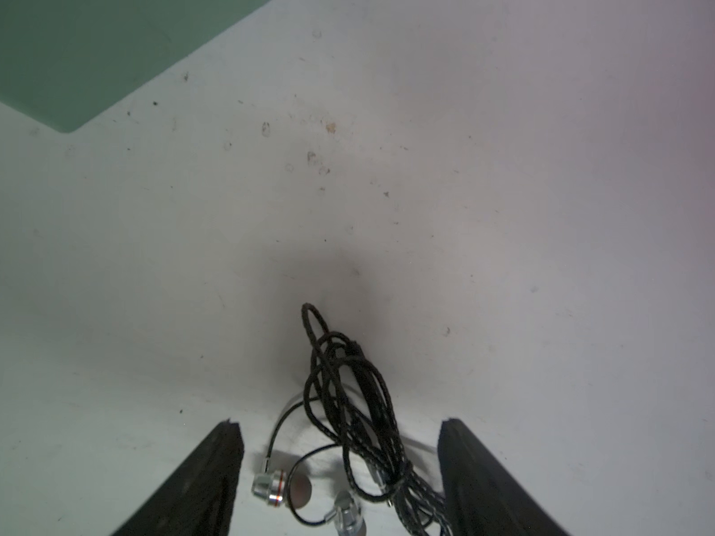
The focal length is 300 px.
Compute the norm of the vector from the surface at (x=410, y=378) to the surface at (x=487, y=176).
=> 92 mm
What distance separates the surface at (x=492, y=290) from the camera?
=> 140 mm
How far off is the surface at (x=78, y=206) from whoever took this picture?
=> 112 mm
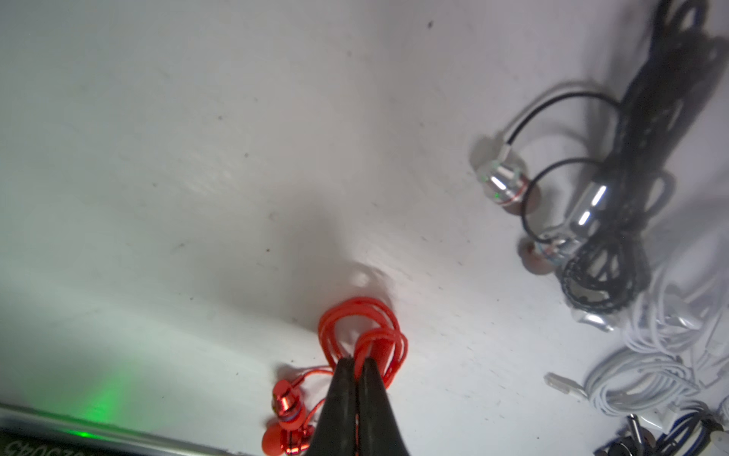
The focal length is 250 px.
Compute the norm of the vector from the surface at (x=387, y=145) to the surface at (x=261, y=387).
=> 105 mm
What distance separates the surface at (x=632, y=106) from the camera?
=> 74 mm
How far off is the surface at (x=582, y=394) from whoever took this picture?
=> 149 mm
